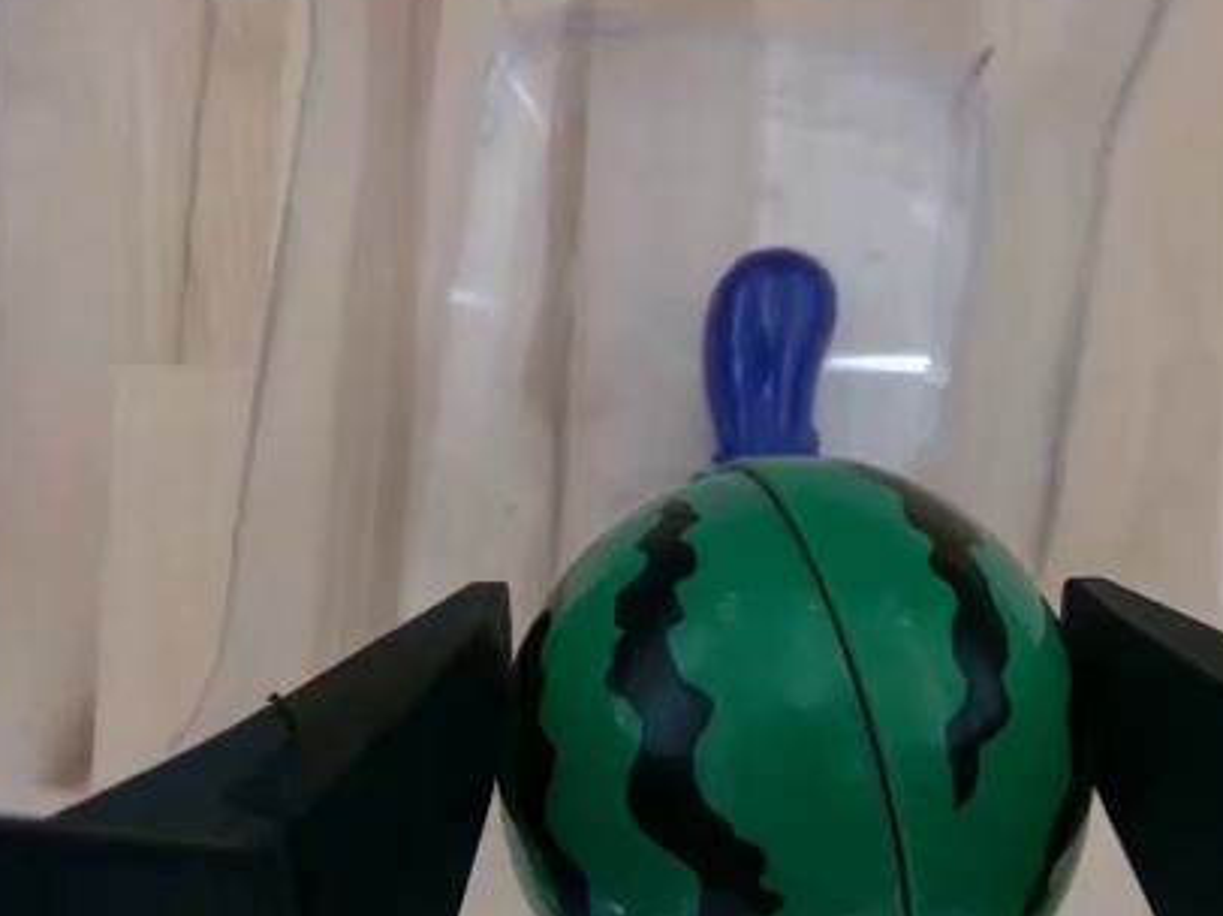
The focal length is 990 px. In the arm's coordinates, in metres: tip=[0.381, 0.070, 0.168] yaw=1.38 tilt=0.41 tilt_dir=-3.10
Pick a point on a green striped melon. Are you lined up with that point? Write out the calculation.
Green striped melon: at (778, 718)
Spot straight below the gripper: (774, 617)
Gap right in the picture: about 0.001 m
Gap up in the picture: about -0.004 m
Picture right, in the arm's axes = (cos(yaw), sin(yaw)) = (cos(1.38), sin(1.38)) = (0.190, 0.982)
Picture up, in the arm's axes = (-sin(yaw), cos(yaw)) = (-0.982, 0.190)
Move = gap right * picture right + gap up * picture up = 0.001 * (0.190, 0.982) + (-0.004) * (-0.982, 0.190) = (0.004, 0.000) m
New position = tip + move = (0.381, 0.070) + (0.004, 0.000) = (0.385, 0.070) m
Distance to move = sqrt(0.004^2 + 0.000^2) = 0.004 m
Lined up (within 0.02 m)? 0.004 < 0.02, so yes
